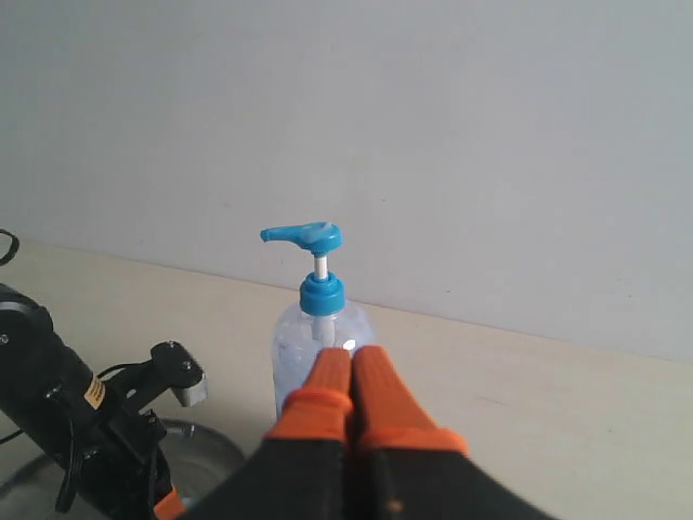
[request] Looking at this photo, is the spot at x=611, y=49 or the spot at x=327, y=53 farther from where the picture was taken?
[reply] The spot at x=327, y=53.
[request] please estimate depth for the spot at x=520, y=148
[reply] 604 millimeters.
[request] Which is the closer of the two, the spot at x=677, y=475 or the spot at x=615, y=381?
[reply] The spot at x=677, y=475.
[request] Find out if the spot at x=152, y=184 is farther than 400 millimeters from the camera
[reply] Yes.
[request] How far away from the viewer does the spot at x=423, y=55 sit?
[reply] 592 millimeters.
